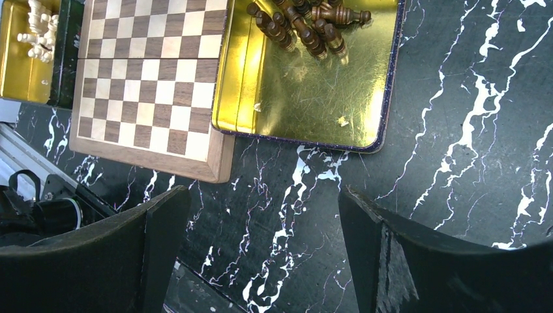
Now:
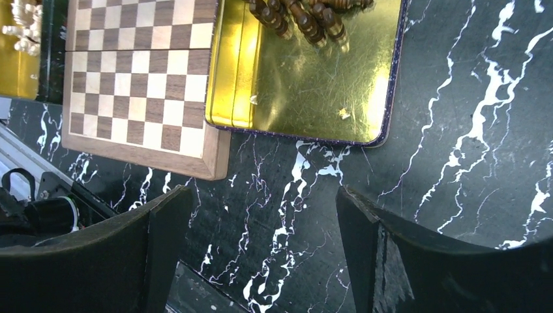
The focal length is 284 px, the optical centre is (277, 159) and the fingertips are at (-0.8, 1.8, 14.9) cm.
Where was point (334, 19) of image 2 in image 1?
[334, 34]
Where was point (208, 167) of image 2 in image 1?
[212, 170]
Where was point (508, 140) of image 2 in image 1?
[495, 148]
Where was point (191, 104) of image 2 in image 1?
[197, 110]
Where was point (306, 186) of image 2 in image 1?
[305, 190]
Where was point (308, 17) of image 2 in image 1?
[310, 31]
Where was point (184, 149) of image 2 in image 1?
[190, 152]
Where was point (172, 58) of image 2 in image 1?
[181, 66]
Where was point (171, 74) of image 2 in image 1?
[180, 82]
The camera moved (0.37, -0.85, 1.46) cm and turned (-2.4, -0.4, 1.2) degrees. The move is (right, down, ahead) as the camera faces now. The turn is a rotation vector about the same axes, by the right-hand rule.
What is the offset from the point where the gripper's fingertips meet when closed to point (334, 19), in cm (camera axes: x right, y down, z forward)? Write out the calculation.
Match in image 1: (334, 34)
Lens distortion: small
With the camera's turn undone = (334, 34) rotated by (2.4, 0.4, -1.2) degrees = (334, 18)
Disparity in y = 18 − 19 = -1 px, too small to triangulate
Depth ≈ 24.9 cm
Right of the camera ≈ 5.1 cm
Down from the camera ≈ -12.4 cm
From the fingertips = (right, down, depth) − fingertips = (5.1, -12.4, 24.9) − (-0.8, 1.8, 14.9) = (5.9, -14.2, 10.0) cm
Between the fingers? no
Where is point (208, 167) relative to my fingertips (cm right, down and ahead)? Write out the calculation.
Match in image 1: (212, 170)
Lens distortion: small
With the camera's turn undone = (212, 170) rotated by (2.4, 0.4, -1.2) degrees = (214, 159)
Disparity in y = 159 − 167 = -8 px, too small to triangulate
Depth ≈ 31.6 cm
Right of the camera = (x − centre x) × depth / focal length = (208 − 277) × 31.6 / 284 = -7.7 cm
Down from the camera = (y − centre y) × depth / focal length = (167 − 159) × 31.6 / 284 = 0.9 cm
From the fingertips = (right, down, depth) − fingertips = (-7.7, 0.9, 31.6) − (-0.8, 1.8, 14.9) = (-6.9, -0.9, 16.7) cm
Between the fingers? no
